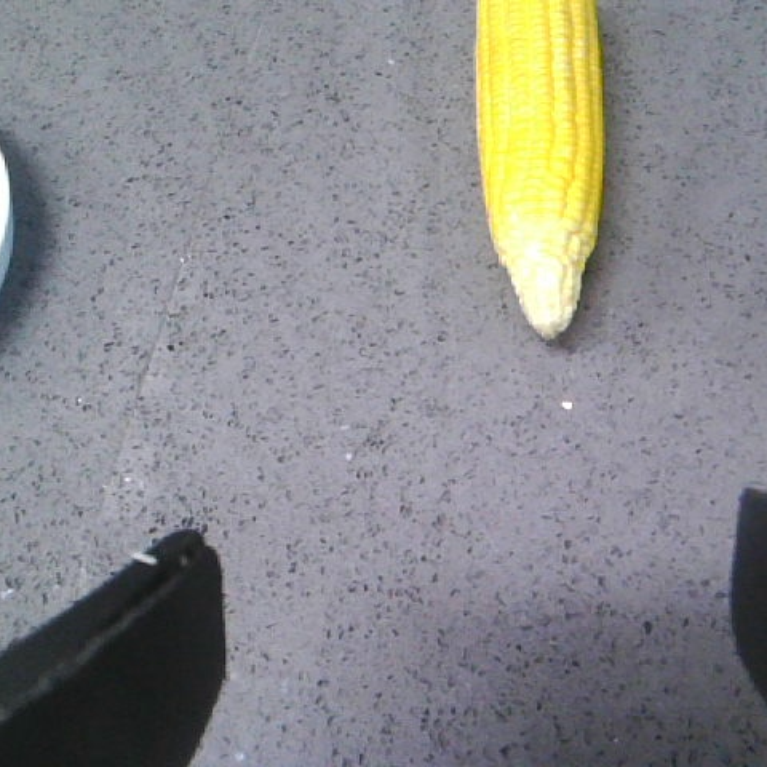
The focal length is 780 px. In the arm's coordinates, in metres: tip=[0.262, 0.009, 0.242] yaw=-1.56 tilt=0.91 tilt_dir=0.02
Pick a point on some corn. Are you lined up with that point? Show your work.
Corn: pixel (540, 144)
Where the gripper would land, going straight down: (495, 712)
Error right in the picture ≈ 0.022 m
Error up in the picture ≈ 0.177 m
Picture right, in the arm's axes = (cos(yaw), sin(yaw)) = (cos(-1.56), sin(-1.56)) = (0.011, -1.000)
Picture up, in the arm's axes = (-sin(yaw), cos(yaw)) = (1.000, 0.011)
Move = error right * picture right + error up * picture up = 0.022 * (0.011, -1.000) + 0.177 * (1.000, 0.011) = (0.177, -0.020) m
New position = tip + move = (0.262, 0.009) + (0.177, -0.020) = (0.439, -0.011) m
Length of the move = sqrt(0.177^2 + (-0.020)^2) = 0.178 m
Lined up (within 0.02 m)? 0.178 >= 0.02, so no
